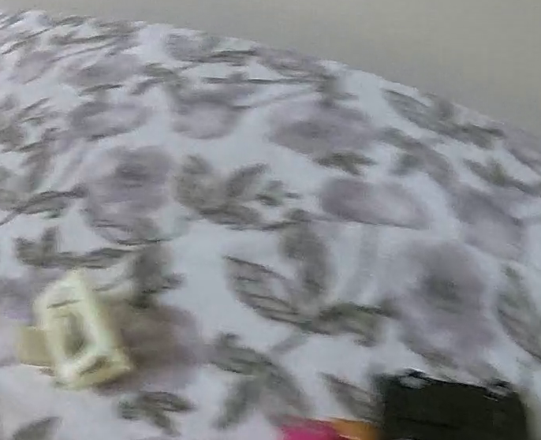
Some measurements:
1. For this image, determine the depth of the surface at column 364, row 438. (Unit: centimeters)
17.5 centimeters.
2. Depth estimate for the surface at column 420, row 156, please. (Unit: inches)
12.8 inches.
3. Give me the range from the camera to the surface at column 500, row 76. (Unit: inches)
13.6 inches.
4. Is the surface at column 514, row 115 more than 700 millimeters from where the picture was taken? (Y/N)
N.
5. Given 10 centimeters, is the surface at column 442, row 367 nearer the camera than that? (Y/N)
N.
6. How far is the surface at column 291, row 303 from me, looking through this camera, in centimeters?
24.9 centimeters.
